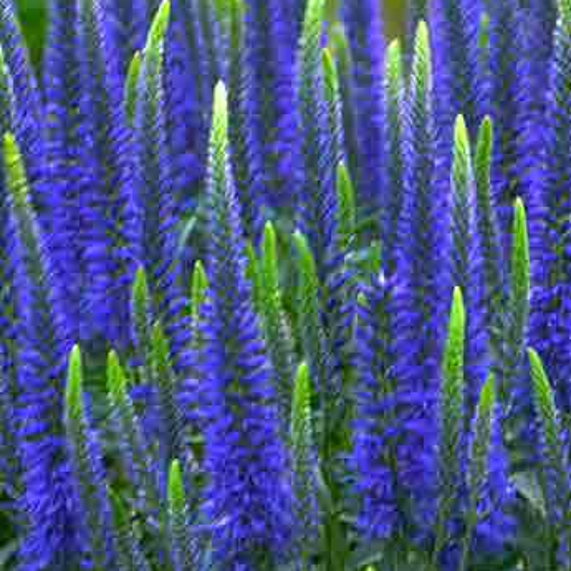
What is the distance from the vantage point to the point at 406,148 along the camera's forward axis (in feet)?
8.73

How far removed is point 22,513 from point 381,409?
487mm

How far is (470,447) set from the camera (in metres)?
2.56

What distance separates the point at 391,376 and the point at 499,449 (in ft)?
0.55

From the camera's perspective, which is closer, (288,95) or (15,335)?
(15,335)

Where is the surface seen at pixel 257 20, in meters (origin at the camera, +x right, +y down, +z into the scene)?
(-0.05, -0.43, 3.40)

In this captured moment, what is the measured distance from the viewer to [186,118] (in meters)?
3.60

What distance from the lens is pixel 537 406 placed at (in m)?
2.64

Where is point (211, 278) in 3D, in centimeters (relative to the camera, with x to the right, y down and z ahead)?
(-9, -1, 249)

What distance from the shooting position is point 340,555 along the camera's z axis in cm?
291

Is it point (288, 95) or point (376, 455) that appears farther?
point (288, 95)

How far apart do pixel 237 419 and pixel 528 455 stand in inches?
21.4

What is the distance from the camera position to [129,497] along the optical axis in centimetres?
308

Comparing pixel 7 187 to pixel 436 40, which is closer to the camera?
pixel 7 187

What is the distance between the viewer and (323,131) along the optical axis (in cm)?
282

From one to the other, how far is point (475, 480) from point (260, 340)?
32 centimetres

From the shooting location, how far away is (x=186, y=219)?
3.48m

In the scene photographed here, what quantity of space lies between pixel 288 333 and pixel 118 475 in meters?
1.05

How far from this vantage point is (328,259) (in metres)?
2.86

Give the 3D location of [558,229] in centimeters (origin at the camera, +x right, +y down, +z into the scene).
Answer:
(37, -8, 281)

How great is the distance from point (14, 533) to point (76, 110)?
78 centimetres
